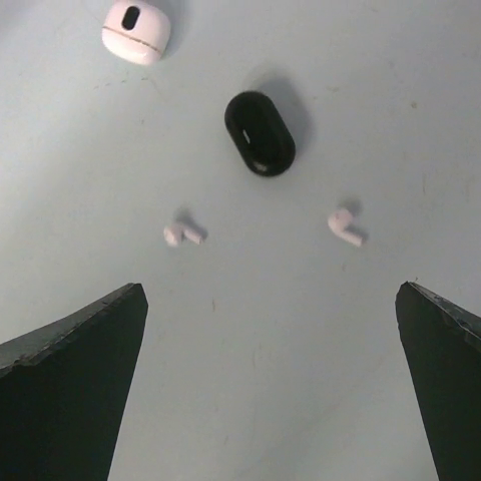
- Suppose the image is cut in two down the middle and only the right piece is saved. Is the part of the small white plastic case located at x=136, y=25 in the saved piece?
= no
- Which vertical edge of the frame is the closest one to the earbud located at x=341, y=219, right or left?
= right
